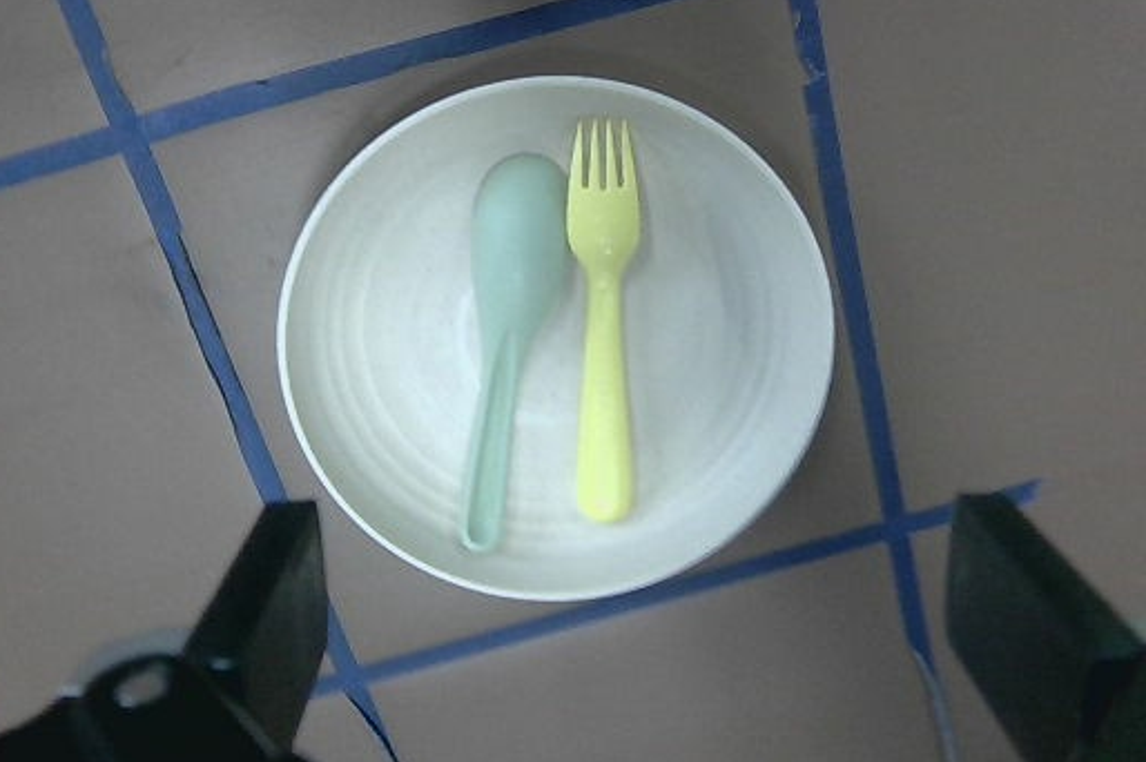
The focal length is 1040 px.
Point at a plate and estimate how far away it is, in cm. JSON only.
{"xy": [727, 281], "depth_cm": 39.7}
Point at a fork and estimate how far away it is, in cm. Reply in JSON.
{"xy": [603, 194], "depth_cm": 36.2}
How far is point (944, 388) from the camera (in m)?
0.418
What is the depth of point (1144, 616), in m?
0.461
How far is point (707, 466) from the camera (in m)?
0.414
